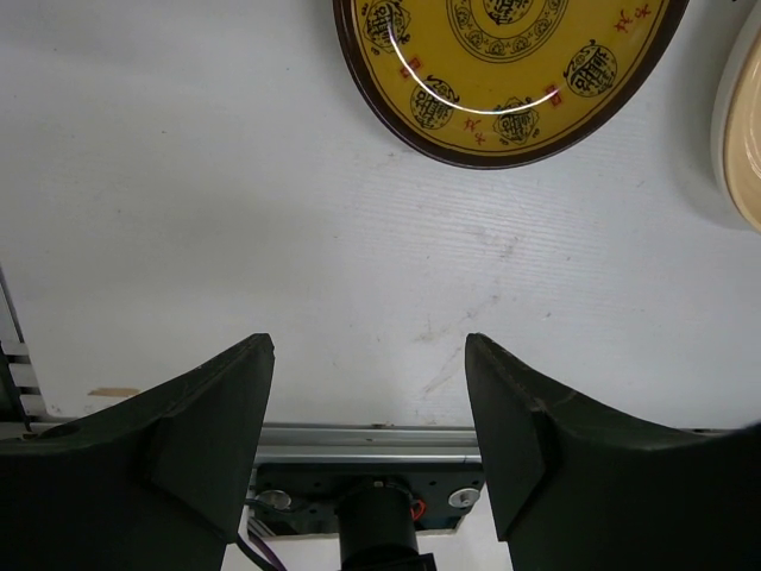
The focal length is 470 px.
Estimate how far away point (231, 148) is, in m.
0.227
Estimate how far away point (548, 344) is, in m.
0.334
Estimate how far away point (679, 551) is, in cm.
4.6
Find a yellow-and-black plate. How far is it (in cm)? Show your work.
Location: (488, 83)
Opposite edges: (357, 83), (641, 83)
Size in pixels = 641 - 357 = 284 px
Real size ~ 13.1 cm
Depth = focal length * real size / size in pixels = 470 * 13.1 / 284 = 21.7 cm
